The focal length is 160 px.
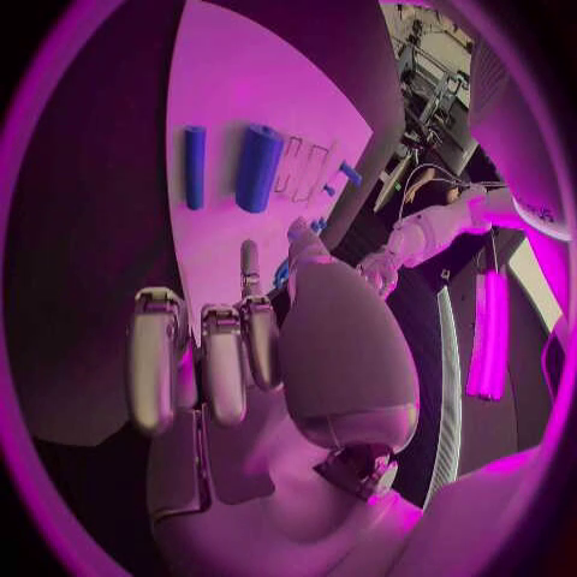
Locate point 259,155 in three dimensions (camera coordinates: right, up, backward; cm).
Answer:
(-2.0, 8.2, -10.9)

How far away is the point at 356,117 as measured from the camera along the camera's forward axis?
0.645 feet

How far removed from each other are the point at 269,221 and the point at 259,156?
119mm

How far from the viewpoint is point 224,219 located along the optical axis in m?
0.161

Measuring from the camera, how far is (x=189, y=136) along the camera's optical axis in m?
0.074

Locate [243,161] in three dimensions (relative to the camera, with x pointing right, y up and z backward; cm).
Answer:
(-3.5, 8.5, -11.8)

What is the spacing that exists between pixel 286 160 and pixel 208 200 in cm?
8.7

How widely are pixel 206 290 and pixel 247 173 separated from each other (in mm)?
144

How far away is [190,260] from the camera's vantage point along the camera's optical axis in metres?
0.158

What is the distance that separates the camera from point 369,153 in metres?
0.344

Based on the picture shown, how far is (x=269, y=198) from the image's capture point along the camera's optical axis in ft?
0.630

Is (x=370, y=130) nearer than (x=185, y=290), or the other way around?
(x=185, y=290)

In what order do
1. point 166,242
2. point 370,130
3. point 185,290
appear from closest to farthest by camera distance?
1. point 166,242
2. point 185,290
3. point 370,130

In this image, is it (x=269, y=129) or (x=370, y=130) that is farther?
(x=370, y=130)

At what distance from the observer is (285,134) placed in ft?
0.435

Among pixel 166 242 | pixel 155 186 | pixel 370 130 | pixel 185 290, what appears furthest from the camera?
pixel 370 130

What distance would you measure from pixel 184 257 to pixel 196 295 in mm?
63

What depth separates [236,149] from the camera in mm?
117

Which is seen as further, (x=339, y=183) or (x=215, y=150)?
(x=339, y=183)

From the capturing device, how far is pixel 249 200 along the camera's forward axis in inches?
5.31

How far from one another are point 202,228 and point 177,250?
1.20 inches

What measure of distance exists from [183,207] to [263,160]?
0.074 m

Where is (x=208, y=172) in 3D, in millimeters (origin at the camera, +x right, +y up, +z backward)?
(-63, 76, -113)
